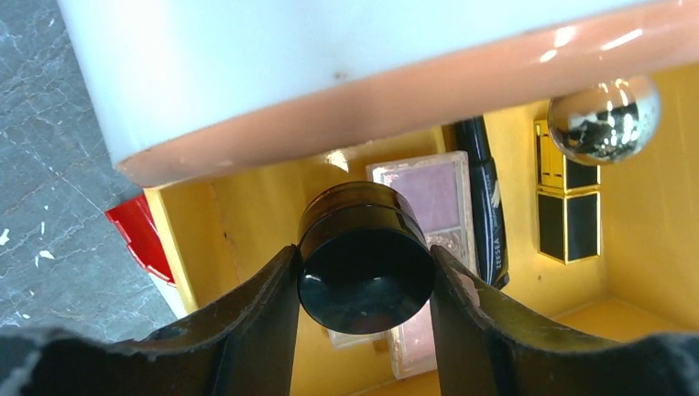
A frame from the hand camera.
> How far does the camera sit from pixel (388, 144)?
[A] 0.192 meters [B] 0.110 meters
[A]
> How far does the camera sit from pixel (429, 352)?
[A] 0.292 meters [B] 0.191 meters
[B]
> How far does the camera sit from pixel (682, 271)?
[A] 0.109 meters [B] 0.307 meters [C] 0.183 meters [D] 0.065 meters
[C]
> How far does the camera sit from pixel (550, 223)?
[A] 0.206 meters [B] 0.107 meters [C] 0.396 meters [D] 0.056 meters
[A]
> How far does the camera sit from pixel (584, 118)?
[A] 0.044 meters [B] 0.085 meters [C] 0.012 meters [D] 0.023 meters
[B]
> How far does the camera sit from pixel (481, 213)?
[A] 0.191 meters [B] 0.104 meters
[A]
